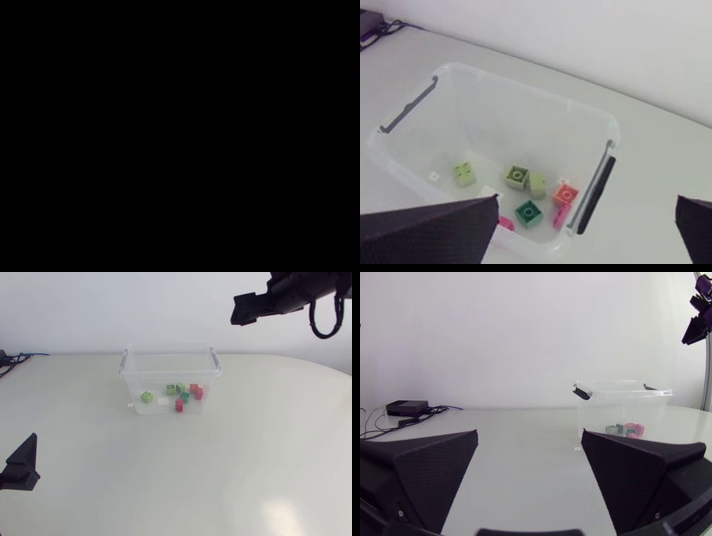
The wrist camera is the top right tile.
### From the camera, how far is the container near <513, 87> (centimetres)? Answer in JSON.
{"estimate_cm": 39.1}

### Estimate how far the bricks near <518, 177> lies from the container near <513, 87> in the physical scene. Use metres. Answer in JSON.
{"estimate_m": 0.158}

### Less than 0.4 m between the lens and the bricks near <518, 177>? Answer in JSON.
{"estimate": false}

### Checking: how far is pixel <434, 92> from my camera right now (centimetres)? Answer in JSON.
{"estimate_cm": 42.4}

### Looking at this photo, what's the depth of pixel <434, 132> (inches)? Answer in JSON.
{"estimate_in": 17.8}

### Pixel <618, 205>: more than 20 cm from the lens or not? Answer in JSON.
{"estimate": true}

